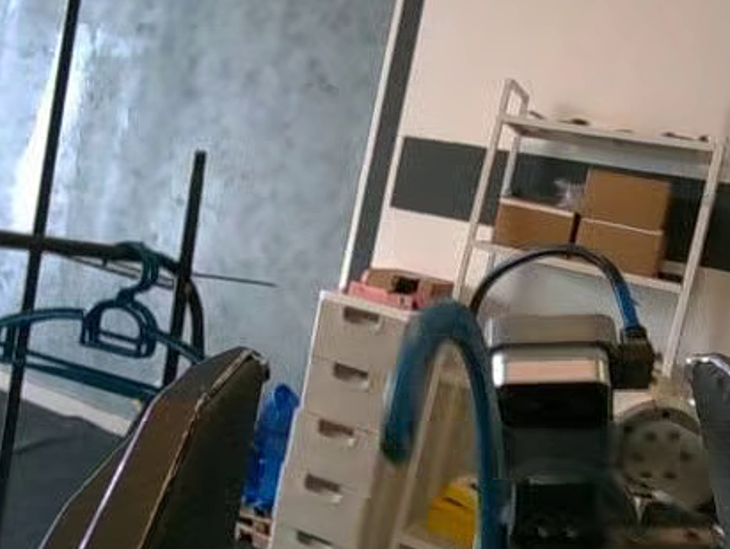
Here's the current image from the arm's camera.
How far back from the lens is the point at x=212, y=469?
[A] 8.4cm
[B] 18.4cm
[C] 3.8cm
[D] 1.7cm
[A]
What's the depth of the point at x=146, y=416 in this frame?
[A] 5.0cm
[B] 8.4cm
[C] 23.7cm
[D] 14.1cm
[B]
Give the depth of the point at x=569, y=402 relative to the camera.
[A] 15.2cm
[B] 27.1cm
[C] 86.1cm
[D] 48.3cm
[B]
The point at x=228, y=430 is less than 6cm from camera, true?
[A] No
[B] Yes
[A]
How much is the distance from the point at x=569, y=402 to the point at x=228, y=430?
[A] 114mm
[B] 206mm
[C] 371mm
[B]
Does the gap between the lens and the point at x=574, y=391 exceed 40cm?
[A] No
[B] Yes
[A]
